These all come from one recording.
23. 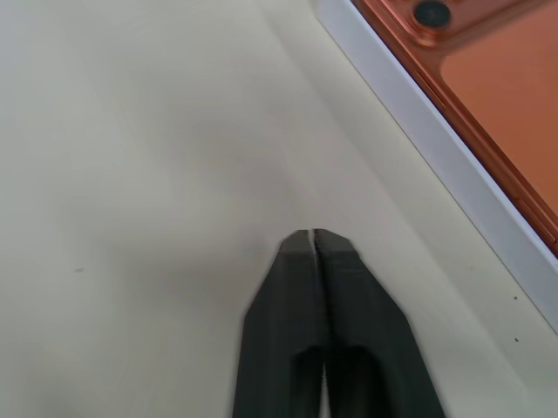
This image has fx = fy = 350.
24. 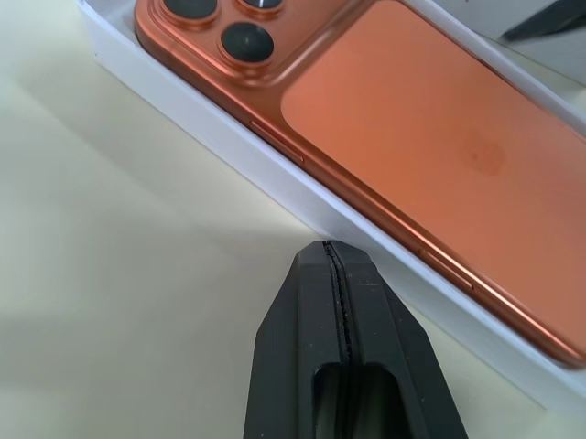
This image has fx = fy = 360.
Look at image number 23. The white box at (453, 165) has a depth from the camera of 12 cm.
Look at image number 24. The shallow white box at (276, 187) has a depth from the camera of 10 cm.
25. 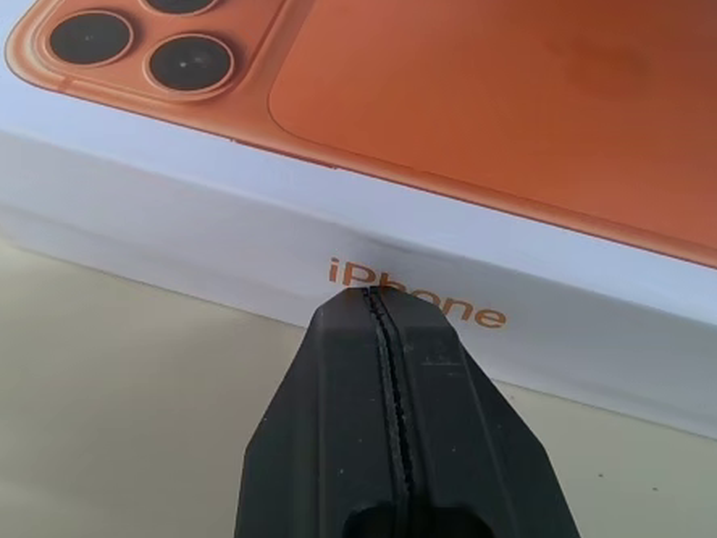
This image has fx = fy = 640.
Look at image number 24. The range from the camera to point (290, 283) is 7 cm.
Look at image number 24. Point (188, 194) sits 10 cm from the camera.
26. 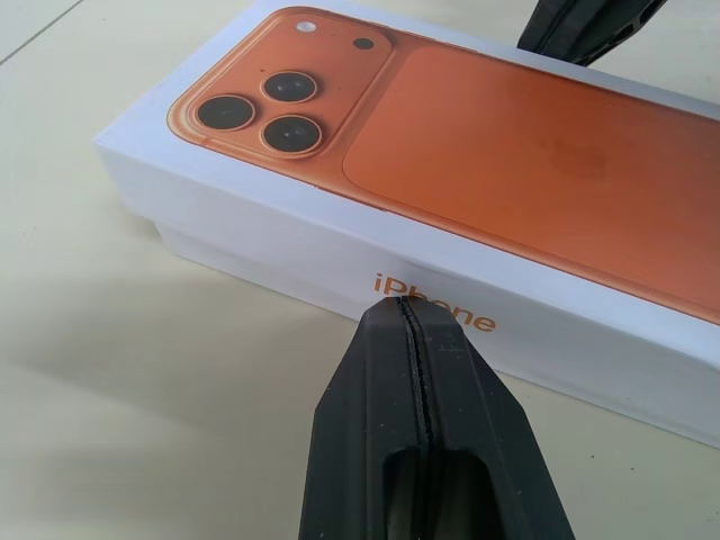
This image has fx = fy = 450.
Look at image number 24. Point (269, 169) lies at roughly 9 cm from the camera.
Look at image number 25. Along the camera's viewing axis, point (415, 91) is 10 cm out.
